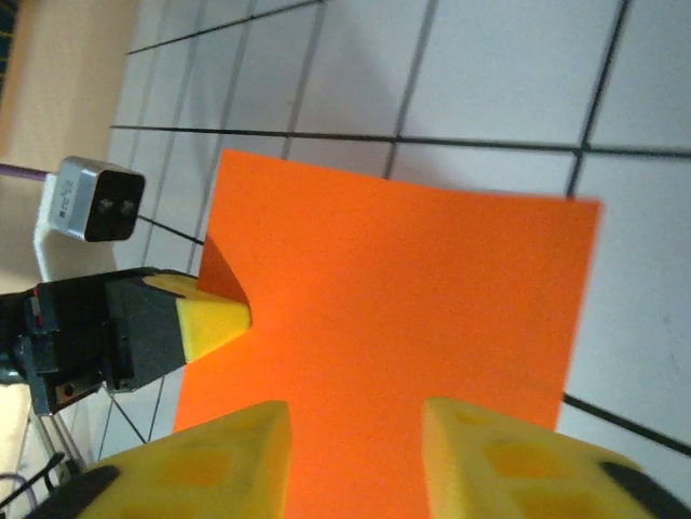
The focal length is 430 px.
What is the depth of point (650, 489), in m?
0.06
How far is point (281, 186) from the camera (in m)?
0.24
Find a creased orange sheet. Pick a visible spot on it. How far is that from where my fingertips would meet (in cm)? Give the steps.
Where the fingertips would meet: pixel (354, 421), depth ≈ 9.3 cm
Creased orange sheet: pixel (394, 294), depth ≈ 21.8 cm
Ahead = object depth - fingertip depth = 21.8 - 9.3 = 12.5 cm
Right of the fingertips ≈ 2.3 cm
Down from the fingertips ≈ -1.9 cm
Straight-line distance = √(ahead² + right² + down²) = √(12.5² + 2.3² + (-1.9)²) = 12.9 cm
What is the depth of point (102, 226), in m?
0.23
